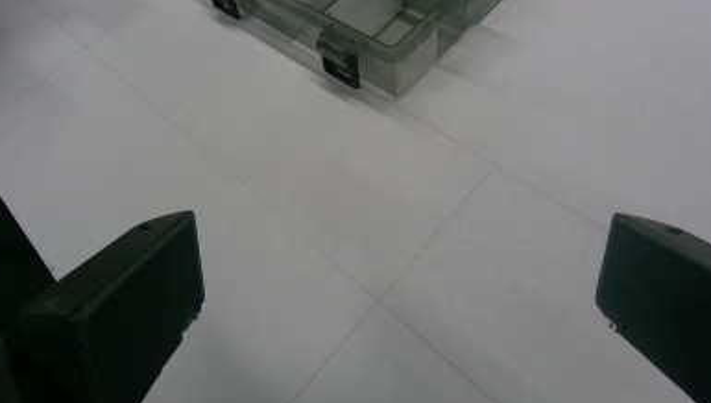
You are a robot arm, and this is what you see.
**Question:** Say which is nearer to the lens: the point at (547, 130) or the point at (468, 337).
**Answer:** The point at (468, 337).

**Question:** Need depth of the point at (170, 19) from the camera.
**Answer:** 0.311 m.

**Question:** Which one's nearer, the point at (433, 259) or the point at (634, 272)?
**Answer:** The point at (634, 272).

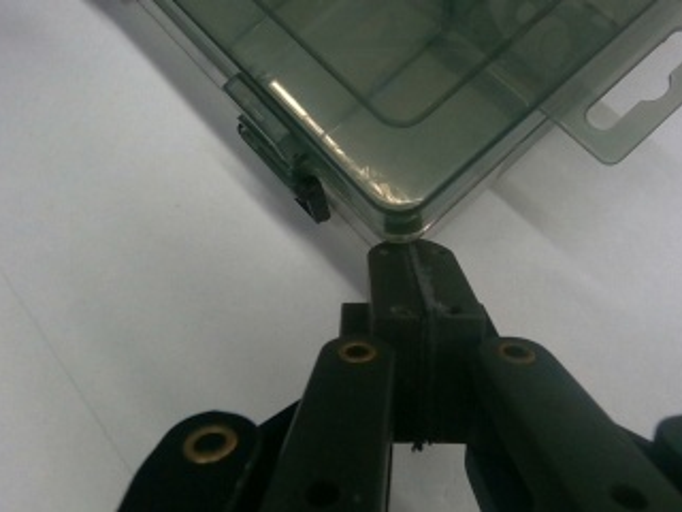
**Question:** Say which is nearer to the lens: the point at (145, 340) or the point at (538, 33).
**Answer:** The point at (538, 33).

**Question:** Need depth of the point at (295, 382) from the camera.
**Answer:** 0.129 m.

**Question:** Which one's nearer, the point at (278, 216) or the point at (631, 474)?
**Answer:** The point at (631, 474).

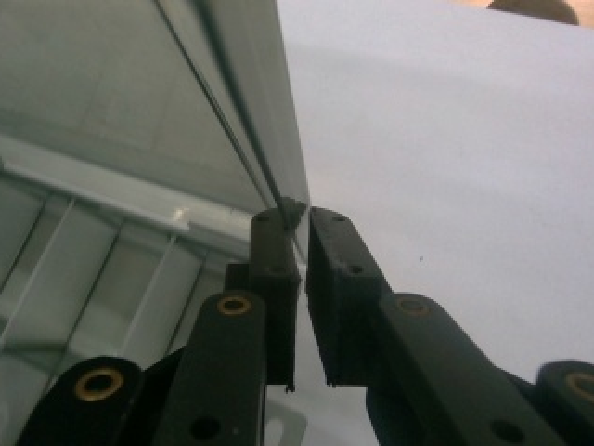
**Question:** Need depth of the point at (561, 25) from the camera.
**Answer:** 0.217 m.

